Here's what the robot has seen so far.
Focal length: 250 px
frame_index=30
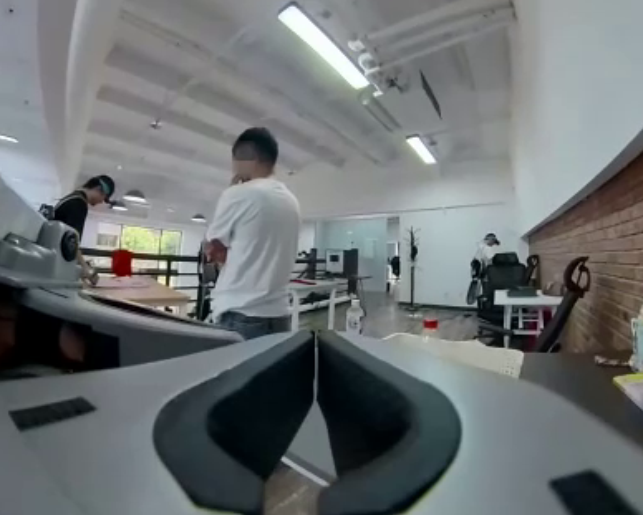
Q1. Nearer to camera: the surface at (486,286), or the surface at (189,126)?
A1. The surface at (486,286)

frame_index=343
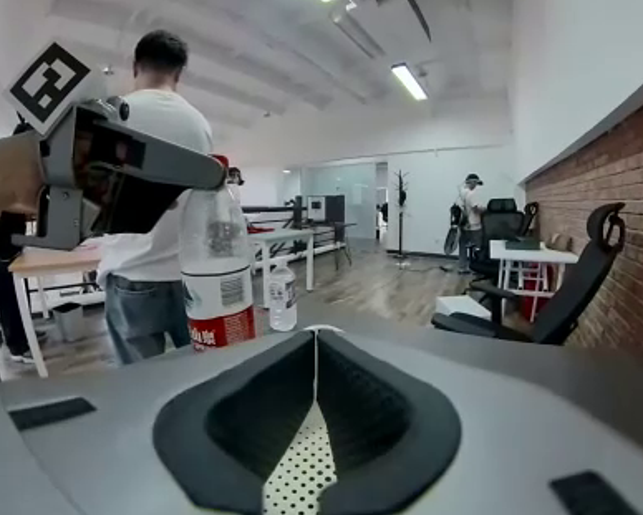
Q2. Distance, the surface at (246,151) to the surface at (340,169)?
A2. 2.22 m

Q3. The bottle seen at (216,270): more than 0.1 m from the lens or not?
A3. Yes

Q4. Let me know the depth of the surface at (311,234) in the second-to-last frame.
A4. 6.20 m

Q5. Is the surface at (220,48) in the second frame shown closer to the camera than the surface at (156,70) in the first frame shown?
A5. No

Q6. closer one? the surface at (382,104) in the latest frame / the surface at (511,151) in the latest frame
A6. The surface at (511,151) in the latest frame

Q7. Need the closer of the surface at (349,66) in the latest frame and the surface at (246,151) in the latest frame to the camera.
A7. The surface at (349,66) in the latest frame

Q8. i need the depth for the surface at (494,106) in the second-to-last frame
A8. 2.70 m

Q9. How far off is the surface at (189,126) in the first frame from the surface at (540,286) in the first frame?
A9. 6.18 m

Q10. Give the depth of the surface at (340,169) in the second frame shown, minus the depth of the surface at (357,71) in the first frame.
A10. 3.21 m

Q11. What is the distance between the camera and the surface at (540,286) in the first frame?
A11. 2.70 m

